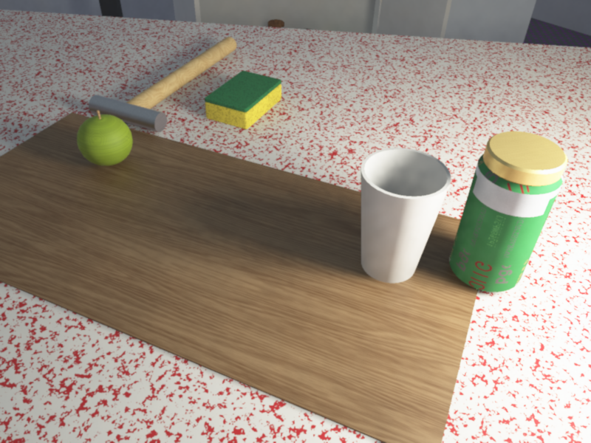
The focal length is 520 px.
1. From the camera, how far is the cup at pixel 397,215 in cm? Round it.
43 centimetres.
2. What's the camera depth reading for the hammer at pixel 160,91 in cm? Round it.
75 centimetres.
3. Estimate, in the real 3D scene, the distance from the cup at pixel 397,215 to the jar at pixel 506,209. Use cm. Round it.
9 centimetres.
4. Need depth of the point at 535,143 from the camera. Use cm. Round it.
43 centimetres.
